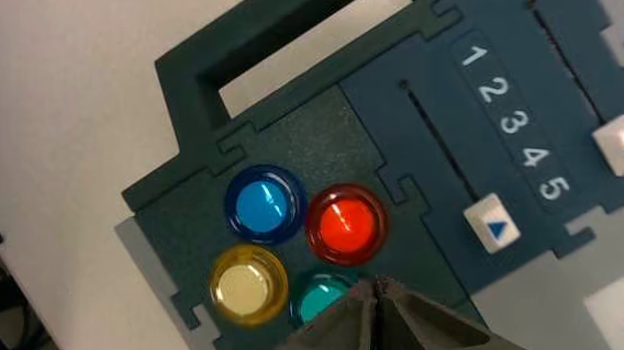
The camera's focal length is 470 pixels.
After the red button seen at (345,225) and the yellow button seen at (249,284) trade places, the red button seen at (345,225) ends up on which side of where it started in the image, left or right?
left
To push the red button seen at (345,225) closer to the yellow button seen at (249,284), which way in the camera image should the gripper shove it, left or right?
left
